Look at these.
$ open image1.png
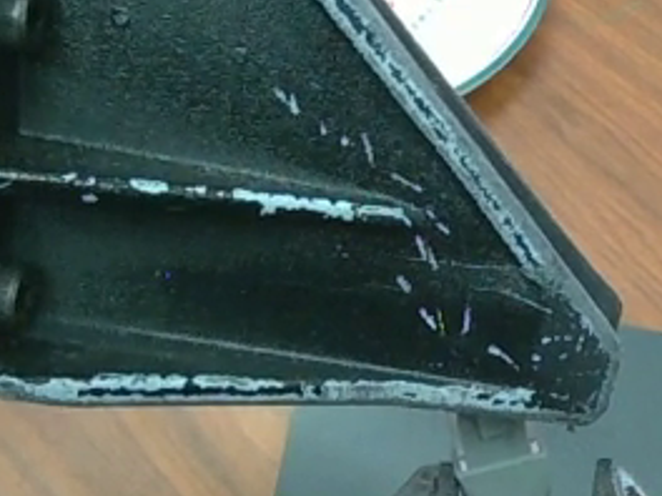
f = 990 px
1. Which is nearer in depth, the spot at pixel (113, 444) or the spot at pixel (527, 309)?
spot at pixel (527, 309)
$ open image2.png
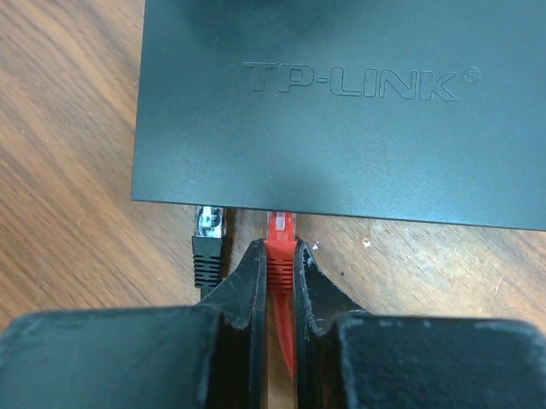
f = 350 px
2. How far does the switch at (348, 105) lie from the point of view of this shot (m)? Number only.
0.12
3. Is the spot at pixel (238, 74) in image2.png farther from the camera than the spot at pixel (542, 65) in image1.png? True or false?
false
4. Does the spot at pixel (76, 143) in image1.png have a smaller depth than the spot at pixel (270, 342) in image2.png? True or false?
true
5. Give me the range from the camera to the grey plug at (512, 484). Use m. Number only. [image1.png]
0.14
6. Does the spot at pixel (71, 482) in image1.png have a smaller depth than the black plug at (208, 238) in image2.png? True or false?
false
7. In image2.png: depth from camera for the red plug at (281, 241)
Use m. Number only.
0.14
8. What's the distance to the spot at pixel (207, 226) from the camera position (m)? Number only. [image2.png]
0.14
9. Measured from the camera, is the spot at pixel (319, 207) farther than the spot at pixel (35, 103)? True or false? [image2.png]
false
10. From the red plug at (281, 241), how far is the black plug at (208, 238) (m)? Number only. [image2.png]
0.03
